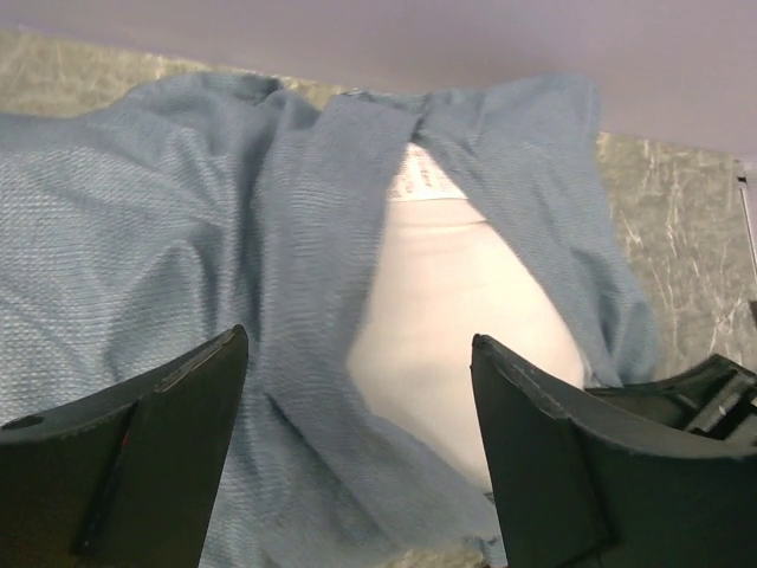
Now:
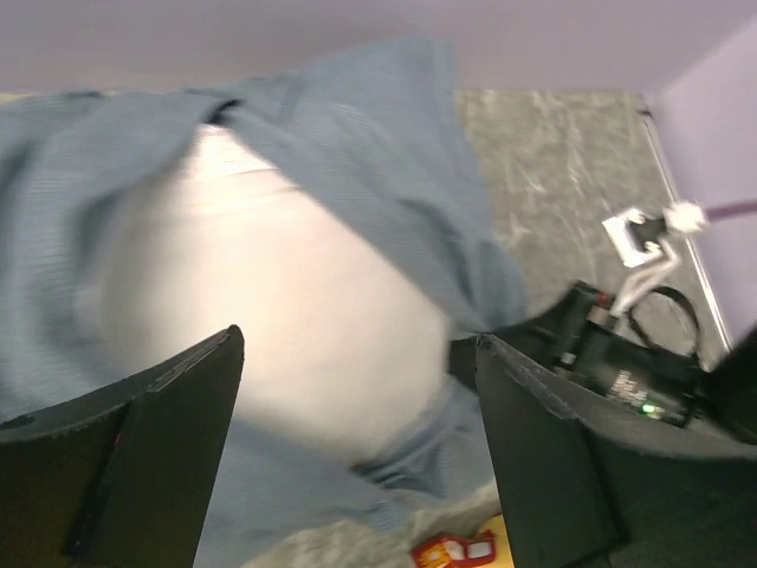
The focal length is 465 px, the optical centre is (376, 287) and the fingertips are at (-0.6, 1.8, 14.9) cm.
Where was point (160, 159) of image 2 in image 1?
[383, 176]
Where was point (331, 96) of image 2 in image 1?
[518, 132]
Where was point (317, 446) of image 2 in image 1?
[466, 473]
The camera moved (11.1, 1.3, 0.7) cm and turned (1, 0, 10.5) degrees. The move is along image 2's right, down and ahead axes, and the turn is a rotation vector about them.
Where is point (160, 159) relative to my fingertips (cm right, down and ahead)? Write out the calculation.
In image 1: (383, 176)
Lens distortion: small
Corrected for the turn = (383, 176) rotated by (-1, 0, -10.5) degrees = (363, 185)
Disparity in x = 363 - 160 = 203 px
Pixels from centre = 363 - 376 = -13 px
Depth = (focal length * move right - pixels from centre * move ahead) / disparity = (465 * 11.1 - (-13) * 0.7) / 203 = (5161.5 - (-9.1)) / 203 = 5170.6 / 203 = 25.5 cm
Right of the camera ~ -12.0 cm
Down from the camera ~ -7.1 cm
Offset = (right, down, depth) - fingertips = (-12.0, -7.1, 25.5) - (-0.6, 1.8, 14.9) = (-11.4, -8.9, 10.6) cm
Would closing now pinch that exact spot? no
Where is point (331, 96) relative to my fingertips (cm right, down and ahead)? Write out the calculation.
In image 1: (518, 132)
Lens distortion: small
Corrected for the turn = (518, 132) rotated by (-1, 0, -10.5) degrees = (487, 118)
Disparity in x = 487 - 331 = 156 px
Pixels from centre = 487 - 376 = 111 px
Depth = (focal length * move right - pixels from centre * move ahead) / disparity = (465 * 11.1 - 111 * 0.7) / 156 = (5161.5 - 77.7) / 156 = 5083.8 / 156 = 32.6 cm
Right of the camera = (x - centre x) * depth / focal length = (331 - 376) * 32.6 / 465 = -3.2 cm
Down from the camera = (y - centre y) * depth / focal length = (96 - 287) * 32.6 / 465 = -13.4 cm
Offset = (right, down, depth) - fingertips = (-3.2, -13.4, 32.6) - (-0.6, 1.8, 14.9) = (-2.6, -15.2, 17.7) cm
Would closing now pinch that exact spot? no
